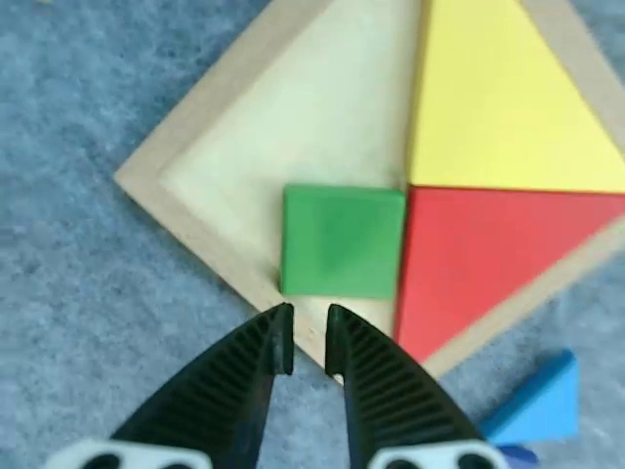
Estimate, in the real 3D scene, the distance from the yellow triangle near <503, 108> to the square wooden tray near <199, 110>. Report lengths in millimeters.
86mm.
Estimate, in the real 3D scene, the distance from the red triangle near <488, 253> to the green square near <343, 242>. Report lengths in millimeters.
46mm.
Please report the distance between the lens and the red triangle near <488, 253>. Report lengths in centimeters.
13.9cm.
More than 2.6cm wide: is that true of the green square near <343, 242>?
Yes.
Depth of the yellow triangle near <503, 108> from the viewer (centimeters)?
12.3cm.
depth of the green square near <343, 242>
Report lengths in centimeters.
13.7cm.
